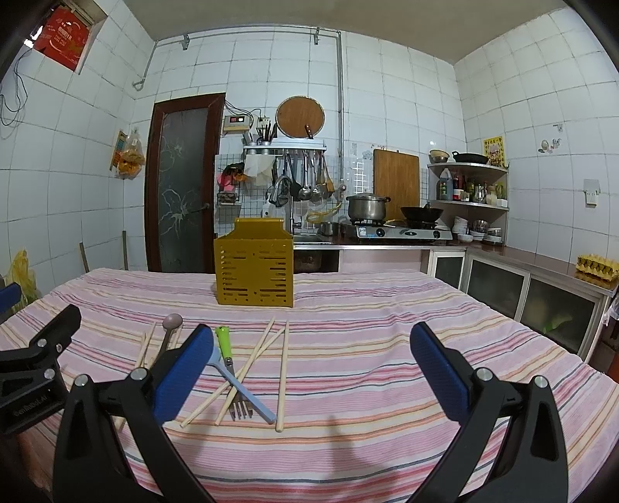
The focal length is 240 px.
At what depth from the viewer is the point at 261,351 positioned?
0.961 ft

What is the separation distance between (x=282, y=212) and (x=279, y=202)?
0.312ft

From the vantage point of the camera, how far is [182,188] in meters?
1.623

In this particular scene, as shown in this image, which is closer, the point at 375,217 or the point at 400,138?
the point at 375,217

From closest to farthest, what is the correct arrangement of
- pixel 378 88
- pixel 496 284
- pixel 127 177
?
pixel 496 284, pixel 127 177, pixel 378 88

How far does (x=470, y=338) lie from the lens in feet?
0.949

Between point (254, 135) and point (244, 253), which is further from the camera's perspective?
point (254, 135)

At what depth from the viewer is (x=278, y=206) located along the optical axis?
1654 millimetres

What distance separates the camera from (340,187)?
169.8 cm

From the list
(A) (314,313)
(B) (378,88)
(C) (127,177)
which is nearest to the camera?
(A) (314,313)

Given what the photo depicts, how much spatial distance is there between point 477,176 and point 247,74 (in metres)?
2.101

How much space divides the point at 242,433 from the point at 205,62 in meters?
2.336

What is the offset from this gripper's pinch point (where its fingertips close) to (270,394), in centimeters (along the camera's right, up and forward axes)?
(-4.3, -10.9, 8.6)

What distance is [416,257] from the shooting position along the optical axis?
4.566 feet

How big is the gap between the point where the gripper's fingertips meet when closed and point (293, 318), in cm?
27.7

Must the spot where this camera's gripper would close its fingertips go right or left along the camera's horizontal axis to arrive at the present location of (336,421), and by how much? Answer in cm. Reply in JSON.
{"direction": "right", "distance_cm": 2.3}

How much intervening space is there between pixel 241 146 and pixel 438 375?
1835mm

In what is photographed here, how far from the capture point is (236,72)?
1.464 m

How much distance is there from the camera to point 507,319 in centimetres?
31.3

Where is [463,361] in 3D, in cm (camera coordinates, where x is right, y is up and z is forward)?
(5.5, -3.9, 6.7)

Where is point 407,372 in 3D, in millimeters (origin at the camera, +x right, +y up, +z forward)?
(114, -138, 240)

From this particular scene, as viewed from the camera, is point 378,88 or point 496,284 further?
point 378,88

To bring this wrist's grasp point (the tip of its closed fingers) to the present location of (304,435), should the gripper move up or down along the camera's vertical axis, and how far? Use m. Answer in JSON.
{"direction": "down", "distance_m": 0.119}

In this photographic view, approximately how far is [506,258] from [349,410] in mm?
1365

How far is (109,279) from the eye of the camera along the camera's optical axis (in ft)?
1.609

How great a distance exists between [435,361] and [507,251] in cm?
170.2

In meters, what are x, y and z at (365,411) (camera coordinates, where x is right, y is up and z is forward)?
(0.053, -0.151, 0.189)
